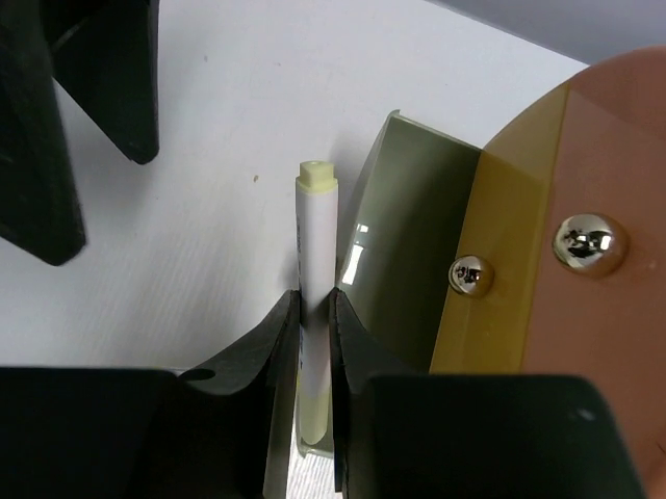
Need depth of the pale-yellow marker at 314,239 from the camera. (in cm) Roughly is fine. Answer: 13 centimetres.
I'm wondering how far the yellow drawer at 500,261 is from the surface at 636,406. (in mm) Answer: 97 millimetres.
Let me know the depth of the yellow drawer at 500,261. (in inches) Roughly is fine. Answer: 8 inches.
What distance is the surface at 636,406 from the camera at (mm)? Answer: 114 millimetres.
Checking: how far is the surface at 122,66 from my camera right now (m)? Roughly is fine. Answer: 0.17 metres.
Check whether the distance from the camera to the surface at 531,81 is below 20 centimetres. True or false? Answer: False.
